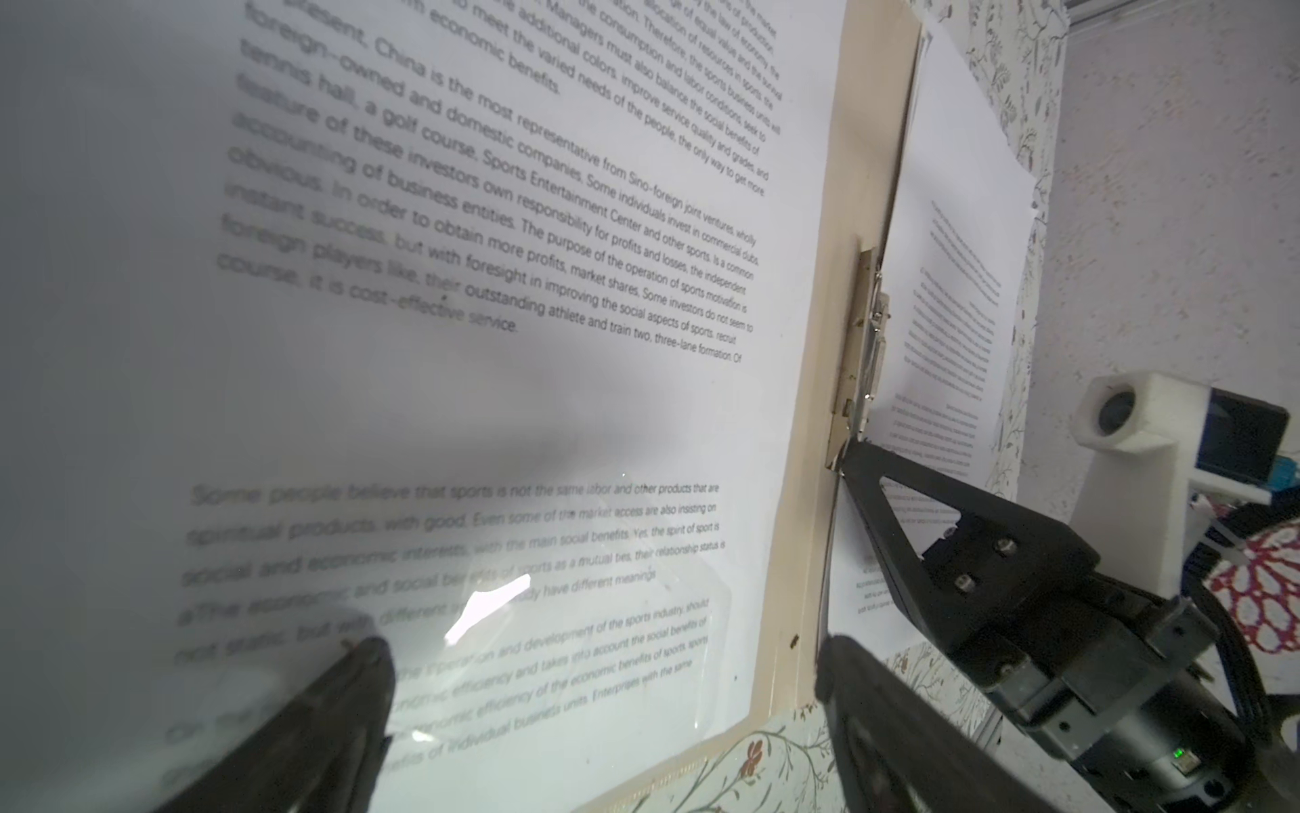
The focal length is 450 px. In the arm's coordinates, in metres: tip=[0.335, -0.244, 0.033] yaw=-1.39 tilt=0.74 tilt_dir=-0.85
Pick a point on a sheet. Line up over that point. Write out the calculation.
Sheet: pixel (403, 317)
Where the gripper would land: (532, 598)
Offset right in the image ≈ -0.028 m
Offset up in the image ≈ 0.067 m
Image right, in the arm's axes = (cos(yaw), sin(yaw)) = (cos(-1.39), sin(-1.39)) = (0.180, -0.984)
Image up, in the arm's axes = (-sin(yaw), cos(yaw)) = (0.984, 0.180)
Move = offset right × image right + offset up × image up = -0.028 × (0.180, -0.984) + 0.067 × (0.984, 0.180) = (0.061, 0.040) m
New position = tip + move = (0.335, -0.244) + (0.061, 0.040) = (0.396, -0.204) m
Length of the move = √(0.061² + 0.040²) = 0.073 m
Already lined up (within 0.02 m)? 0.073 ≥ 0.02, so no
